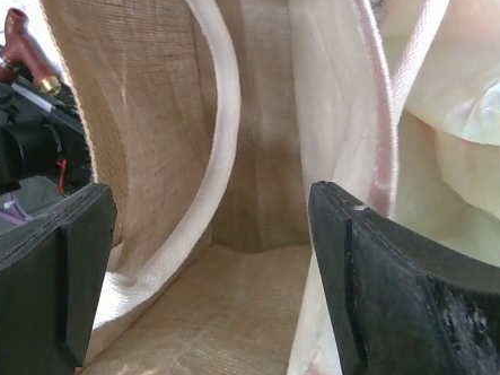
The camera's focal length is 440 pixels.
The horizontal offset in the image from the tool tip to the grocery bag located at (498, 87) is 13.8cm to the right.
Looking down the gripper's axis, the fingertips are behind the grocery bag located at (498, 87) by 7.4cm.
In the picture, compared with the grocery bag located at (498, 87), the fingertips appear lower.
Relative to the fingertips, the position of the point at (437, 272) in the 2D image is lower.
